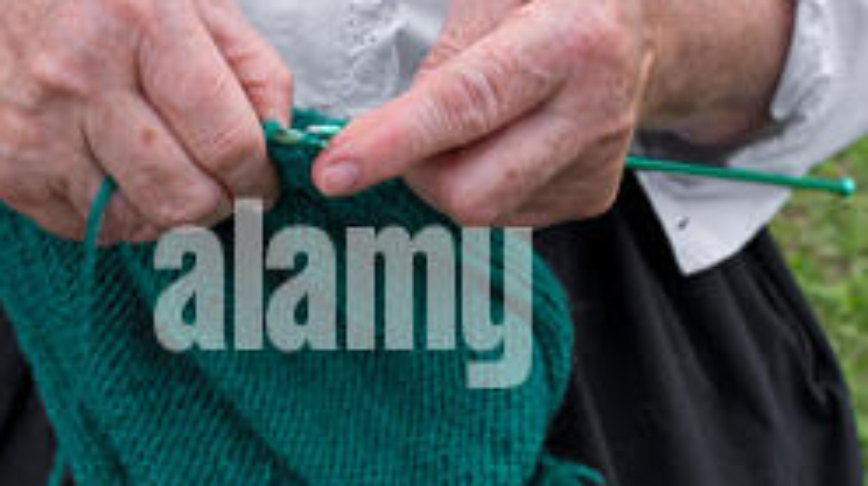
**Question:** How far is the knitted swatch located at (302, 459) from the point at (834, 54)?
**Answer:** My estimate is 252 mm.

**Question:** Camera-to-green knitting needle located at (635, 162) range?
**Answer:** About 638 mm.

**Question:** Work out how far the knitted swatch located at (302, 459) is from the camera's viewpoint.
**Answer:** About 637 mm from the camera.

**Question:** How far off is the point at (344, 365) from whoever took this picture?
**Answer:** The camera is 650 mm from the point at (344, 365).

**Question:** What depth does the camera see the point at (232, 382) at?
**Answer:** Around 638 mm.

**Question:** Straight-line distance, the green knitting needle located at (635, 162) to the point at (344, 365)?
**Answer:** They're about 115 mm apart.

